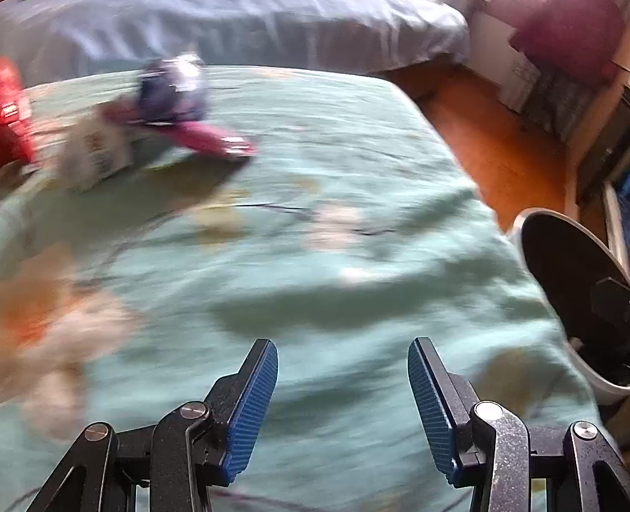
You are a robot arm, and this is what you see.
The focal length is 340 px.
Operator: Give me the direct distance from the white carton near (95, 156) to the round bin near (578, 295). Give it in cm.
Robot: That's roughly 47.6 cm.
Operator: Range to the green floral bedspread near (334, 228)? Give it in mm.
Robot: Its depth is about 192 mm.
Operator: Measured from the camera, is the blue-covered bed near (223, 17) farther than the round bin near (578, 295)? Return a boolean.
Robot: True
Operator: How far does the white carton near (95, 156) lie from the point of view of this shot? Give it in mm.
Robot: Depth: 165 mm.
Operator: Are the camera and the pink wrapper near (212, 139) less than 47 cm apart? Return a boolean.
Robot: True
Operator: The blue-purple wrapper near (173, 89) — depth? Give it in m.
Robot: Its depth is about 0.155 m.
